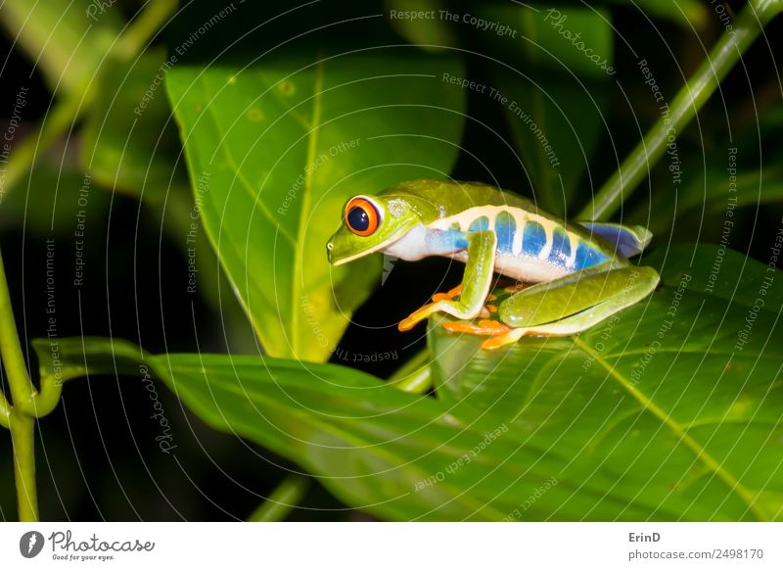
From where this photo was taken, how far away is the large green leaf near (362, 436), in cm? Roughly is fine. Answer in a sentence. The depth of the large green leaf near (362, 436) is 16 centimetres.
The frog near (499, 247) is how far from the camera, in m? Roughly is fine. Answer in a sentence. The frog near (499, 247) lies at roughly 0.20 metres from the camera.
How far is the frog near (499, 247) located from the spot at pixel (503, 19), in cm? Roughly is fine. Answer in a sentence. The frog near (499, 247) and the spot at pixel (503, 19) are 5 centimetres apart.
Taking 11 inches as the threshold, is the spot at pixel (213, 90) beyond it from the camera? no
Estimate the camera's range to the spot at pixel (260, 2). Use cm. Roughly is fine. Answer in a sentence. In camera coordinates, the spot at pixel (260, 2) has a depth of 21 centimetres.
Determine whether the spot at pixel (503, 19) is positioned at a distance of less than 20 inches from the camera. yes
